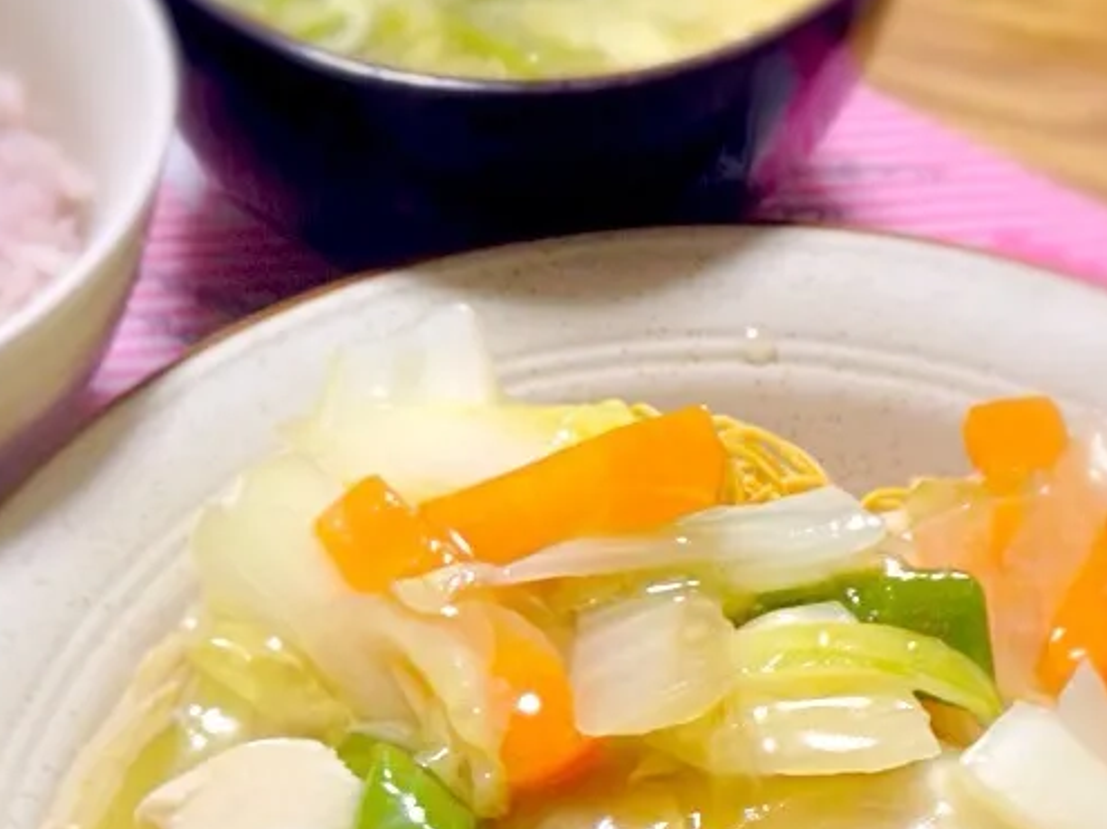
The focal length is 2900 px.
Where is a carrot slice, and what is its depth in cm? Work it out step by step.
Position in the image: (589, 488)
Edge pixels: (430, 532), (723, 450)
Span in the image = √((723 - 430)² + (532 - 450)²) = 304 px
Actual span ≈ 3.9 cm
Depth = focal length · actual span / span in the image = 2900 · 3.9 / 304 = 37.2 cm
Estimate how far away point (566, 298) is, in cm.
43.4
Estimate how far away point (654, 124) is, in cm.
43.5
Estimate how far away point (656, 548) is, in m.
0.37
